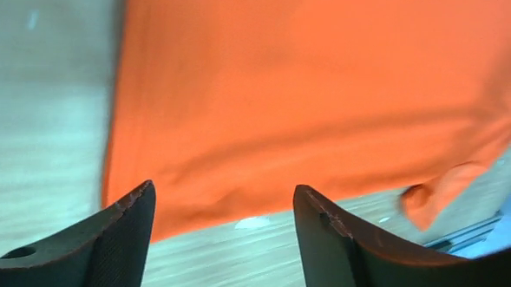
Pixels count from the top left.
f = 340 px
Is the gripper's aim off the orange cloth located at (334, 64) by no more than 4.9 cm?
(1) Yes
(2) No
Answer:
2
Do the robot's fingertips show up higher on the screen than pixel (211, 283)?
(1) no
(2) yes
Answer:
2
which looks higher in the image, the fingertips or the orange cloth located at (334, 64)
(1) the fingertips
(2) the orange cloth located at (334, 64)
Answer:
2
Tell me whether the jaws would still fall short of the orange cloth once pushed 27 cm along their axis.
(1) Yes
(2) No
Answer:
2
